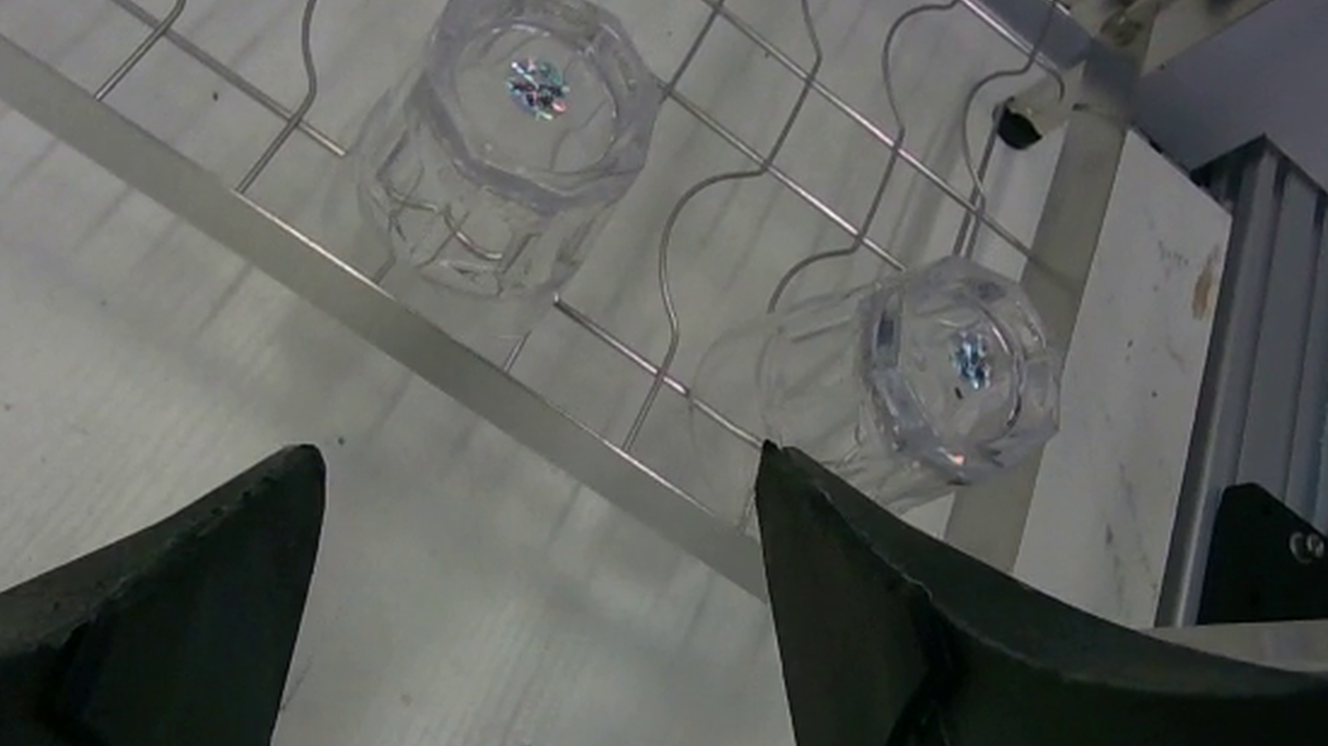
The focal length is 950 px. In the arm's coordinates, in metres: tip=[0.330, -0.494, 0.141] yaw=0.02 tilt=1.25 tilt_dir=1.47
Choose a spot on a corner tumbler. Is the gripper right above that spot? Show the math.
Corner tumbler: pixel (952, 377)
Spot straight below the gripper: (384, 609)
Gap right in the image ≈ 0.096 m
Gap up in the image ≈ 0.039 m
Image right, in the arm's axes = (cos(yaw), sin(yaw)) = (cos(0.02), sin(0.02)) = (1.000, 0.020)
Image up, in the arm's axes = (-sin(yaw), cos(yaw)) = (-0.020, 1.000)
Move = gap right * image right + gap up * image up = 0.096 * (1.000, 0.020) + 0.039 * (-0.020, 1.000) = (0.095, 0.041) m
Goal = tip + move = (0.330, -0.494) + (0.095, 0.041) = (0.425, -0.453) m
Distance to move = sqrt(0.095^2 + 0.041^2) = 0.103 m
Lined up (within 0.02 m)? 0.103 >= 0.02, so no
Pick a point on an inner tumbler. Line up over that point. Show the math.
Inner tumbler: pixel (513, 136)
Spot straight below the gripper: (384, 609)
Gap right in the image ≈ -0.005 m (measured in the arm's xy plane; from this camera angle, the point appears right of the landing spot)
Gap up in the image ≈ 0.072 m
Image right, in the arm's axes = (cos(yaw), sin(yaw)) = (cos(0.02), sin(0.02)) = (1.000, 0.020)
Image up, in the arm's axes = (-sin(yaw), cos(yaw)) = (-0.020, 1.000)
Move = gap right * image right + gap up * image up = -0.005 * (1.000, 0.020) + 0.072 * (-0.020, 1.000) = (-0.006, 0.072) m
Goal = tip + move = (0.330, -0.494) + (-0.006, 0.072) = (0.324, -0.422) m
Distance to move = sqrt((-0.006)^2 + 0.072^2) = 0.072 m
Already lined up (within 0.02 m)? 0.072 >= 0.02, so no
